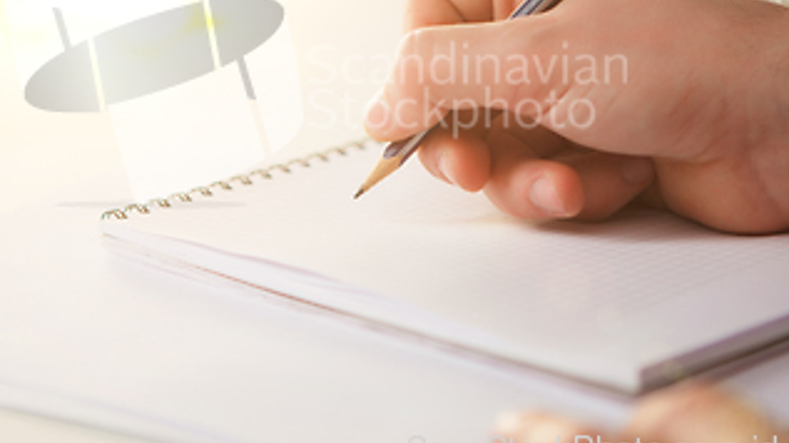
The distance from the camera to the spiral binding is 54.9 cm.
